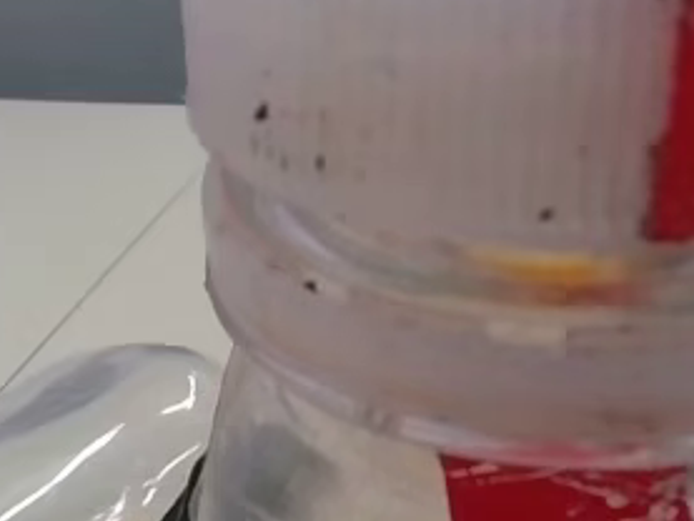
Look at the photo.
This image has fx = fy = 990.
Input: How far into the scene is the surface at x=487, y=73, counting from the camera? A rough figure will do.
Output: The depth is 61 millimetres.
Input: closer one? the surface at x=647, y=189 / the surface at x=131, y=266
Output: That would be the surface at x=647, y=189.
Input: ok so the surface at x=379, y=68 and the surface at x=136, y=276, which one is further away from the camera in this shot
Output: The surface at x=136, y=276 is further.
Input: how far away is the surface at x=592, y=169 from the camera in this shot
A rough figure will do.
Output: The camera is 63 millimetres from the surface at x=592, y=169.
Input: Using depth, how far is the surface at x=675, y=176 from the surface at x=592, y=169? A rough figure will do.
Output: Around 5 millimetres, point to point.
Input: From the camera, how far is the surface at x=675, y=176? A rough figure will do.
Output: Roughly 62 millimetres from the viewpoint.
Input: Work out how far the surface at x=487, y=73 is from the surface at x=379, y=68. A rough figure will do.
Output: About 7 millimetres, straight-line.
